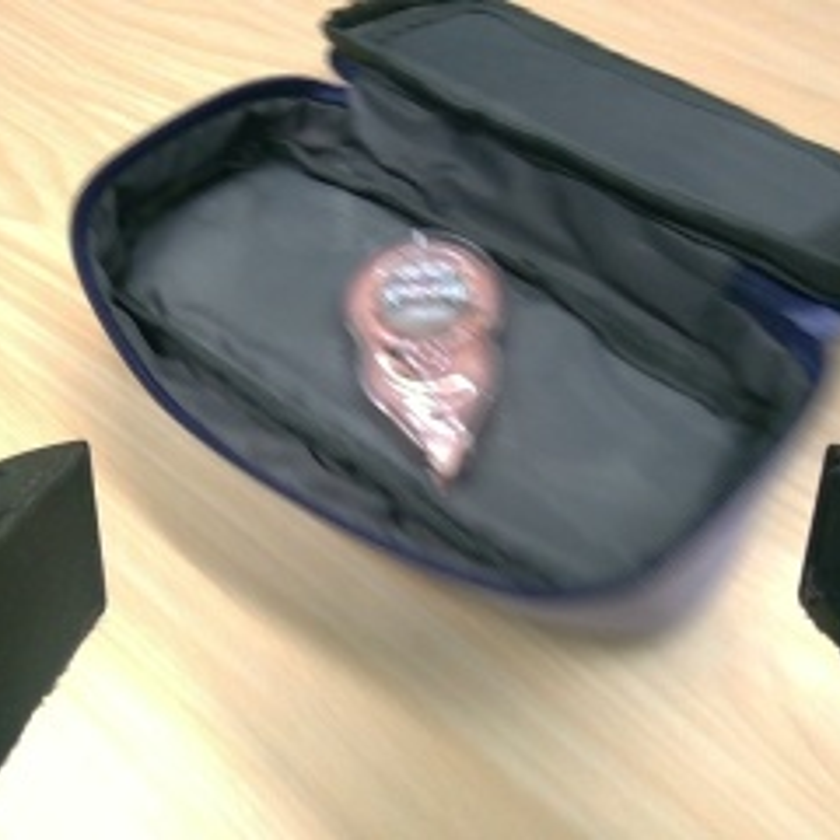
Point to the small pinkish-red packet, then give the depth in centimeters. (425, 344), 23 centimeters
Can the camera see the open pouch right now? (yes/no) Yes.
